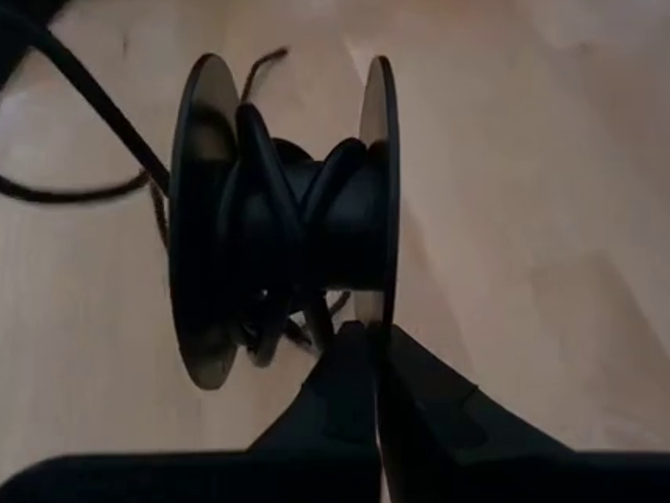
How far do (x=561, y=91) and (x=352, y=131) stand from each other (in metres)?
0.14

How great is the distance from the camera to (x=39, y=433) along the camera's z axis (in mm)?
245

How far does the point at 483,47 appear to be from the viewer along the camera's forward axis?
0.35 meters

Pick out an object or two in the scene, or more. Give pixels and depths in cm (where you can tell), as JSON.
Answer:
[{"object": "thin black cord", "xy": [272, 183]}, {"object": "black spool", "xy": [288, 222], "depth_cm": 10.1}]

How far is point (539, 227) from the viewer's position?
0.887 ft

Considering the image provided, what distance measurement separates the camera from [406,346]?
0.09 meters

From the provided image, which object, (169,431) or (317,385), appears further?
(169,431)

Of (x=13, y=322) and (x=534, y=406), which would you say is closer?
(x=534, y=406)

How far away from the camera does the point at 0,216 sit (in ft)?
1.08

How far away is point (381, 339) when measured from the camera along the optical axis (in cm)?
9.3

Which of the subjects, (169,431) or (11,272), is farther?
(11,272)

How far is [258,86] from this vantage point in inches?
14.32

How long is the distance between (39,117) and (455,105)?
30.5cm

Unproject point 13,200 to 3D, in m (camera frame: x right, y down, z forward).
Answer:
(-0.216, -0.034, 0.335)

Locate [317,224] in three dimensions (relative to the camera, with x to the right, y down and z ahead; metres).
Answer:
(-0.003, -0.005, 0.102)

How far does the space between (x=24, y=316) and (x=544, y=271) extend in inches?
11.26

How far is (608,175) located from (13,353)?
34.3 centimetres

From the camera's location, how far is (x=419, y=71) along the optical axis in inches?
13.72
